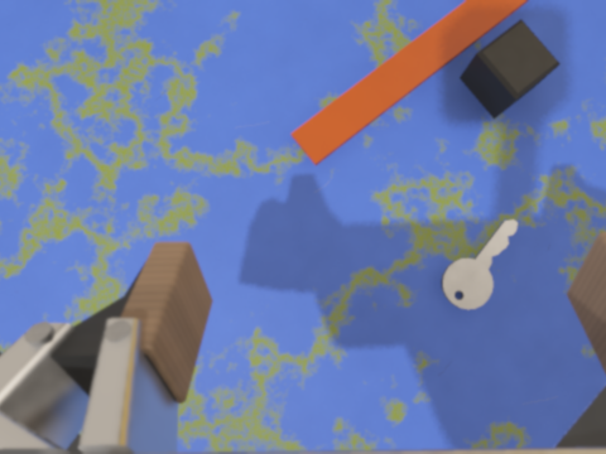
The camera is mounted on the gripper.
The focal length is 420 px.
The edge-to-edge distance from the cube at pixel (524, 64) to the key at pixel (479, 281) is 1.8 inches.
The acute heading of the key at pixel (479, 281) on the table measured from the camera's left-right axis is 41 degrees.
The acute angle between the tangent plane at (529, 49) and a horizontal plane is 0 degrees.
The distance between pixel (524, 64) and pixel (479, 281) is 3.5 inches.
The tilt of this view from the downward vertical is 7 degrees.
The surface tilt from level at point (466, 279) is 0 degrees.
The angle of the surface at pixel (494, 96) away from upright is 0 degrees.
